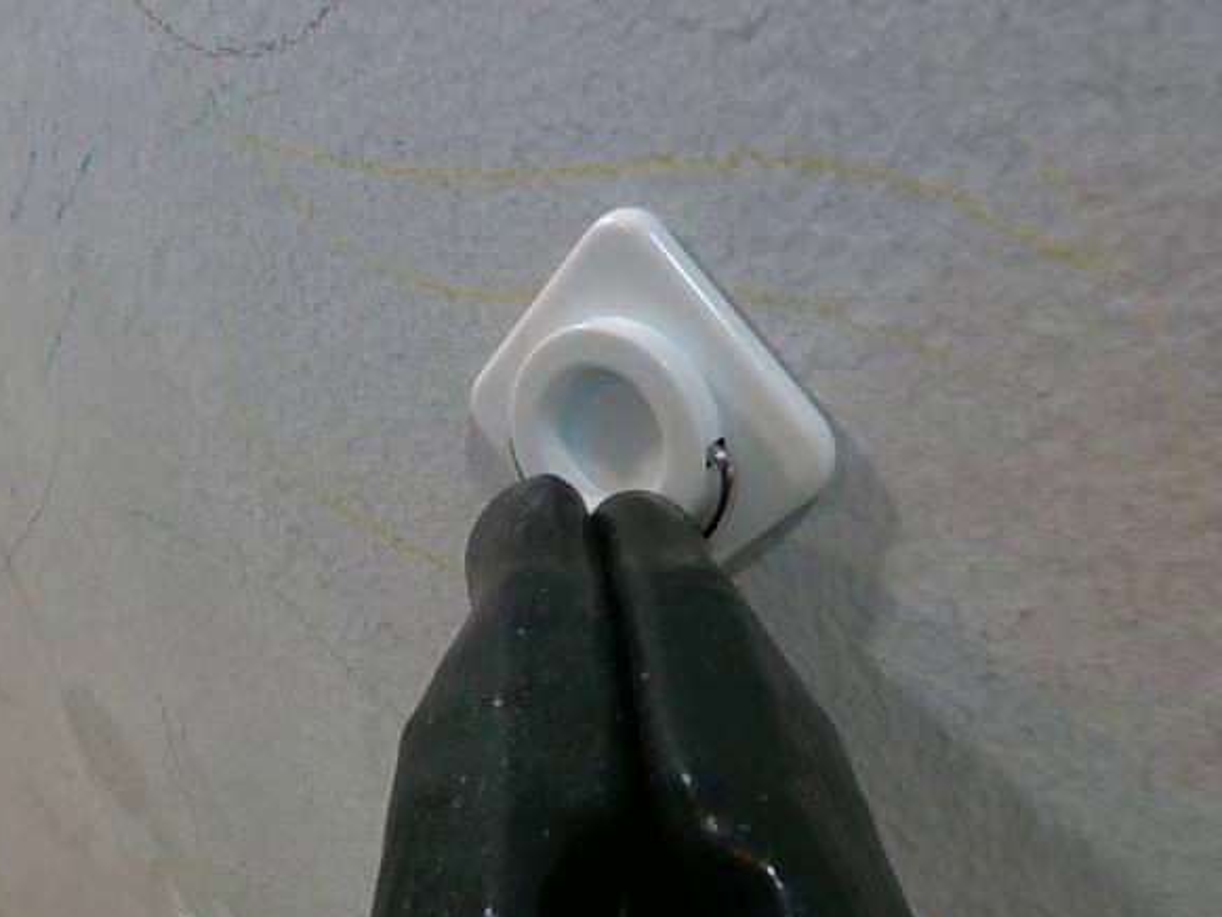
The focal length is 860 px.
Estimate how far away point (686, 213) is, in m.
0.11
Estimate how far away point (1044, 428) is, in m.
0.09
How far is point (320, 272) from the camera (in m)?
0.15
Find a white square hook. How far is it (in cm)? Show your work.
Position in the image: (646, 415)
Edges: (541, 292), (752, 543)
Span in pixels = sqrt((752 - 541)**2 + (543 - 292)**2) = 328 px
Actual span ~ 4.5 cm
Depth = focal length * actual span / span in pixels = 860 * 4.5 / 328 = 11.8 cm
